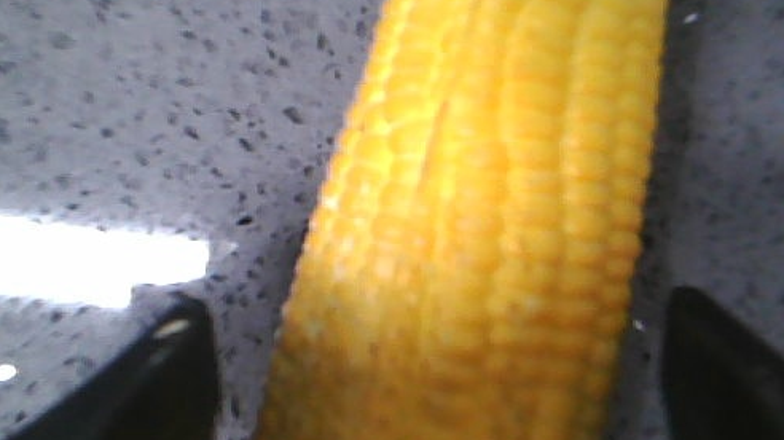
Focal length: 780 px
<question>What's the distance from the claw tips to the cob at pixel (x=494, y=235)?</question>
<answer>2.8 cm</answer>
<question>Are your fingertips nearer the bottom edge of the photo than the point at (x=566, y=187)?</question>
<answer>yes</answer>
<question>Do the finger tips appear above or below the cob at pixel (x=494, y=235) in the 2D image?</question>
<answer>below</answer>
